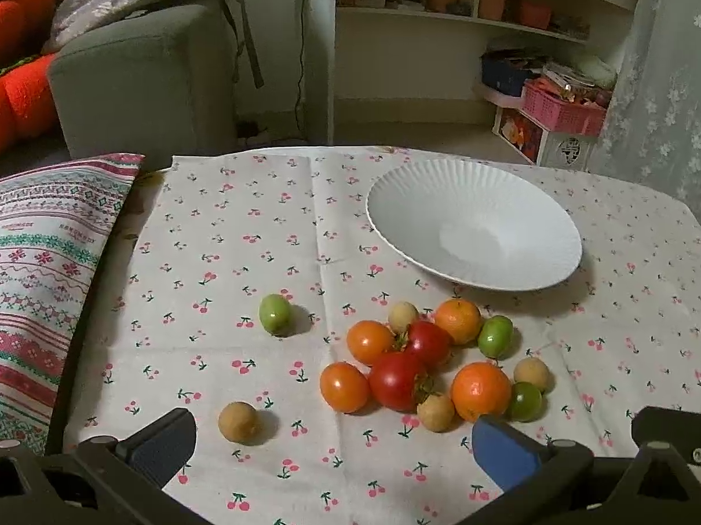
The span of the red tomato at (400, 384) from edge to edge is 1.6 inches.
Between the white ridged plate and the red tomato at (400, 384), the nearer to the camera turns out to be the red tomato.
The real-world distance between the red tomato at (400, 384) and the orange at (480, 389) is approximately 2.1 inches.
